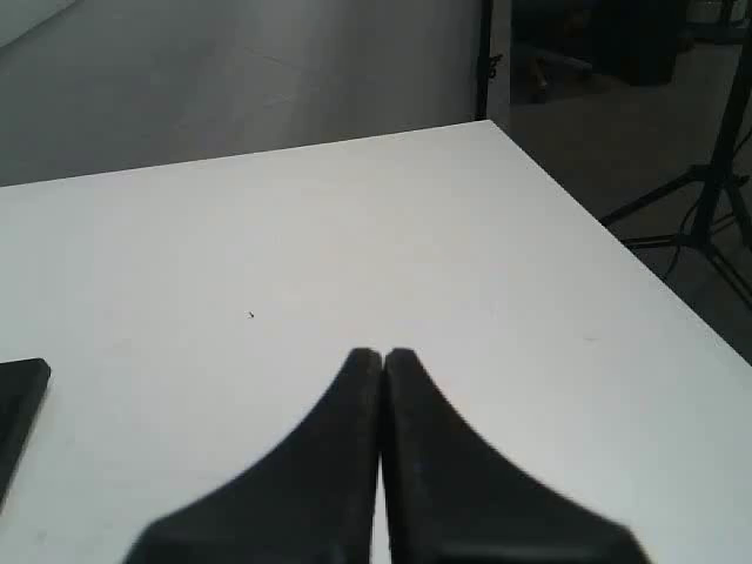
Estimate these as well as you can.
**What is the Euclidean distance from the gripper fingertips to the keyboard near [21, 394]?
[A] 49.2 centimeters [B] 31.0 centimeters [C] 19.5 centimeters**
[B] 31.0 centimeters

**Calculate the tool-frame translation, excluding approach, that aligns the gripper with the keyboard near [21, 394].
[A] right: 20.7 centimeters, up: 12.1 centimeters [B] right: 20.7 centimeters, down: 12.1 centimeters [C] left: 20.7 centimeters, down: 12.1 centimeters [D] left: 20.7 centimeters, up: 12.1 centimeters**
[C] left: 20.7 centimeters, down: 12.1 centimeters

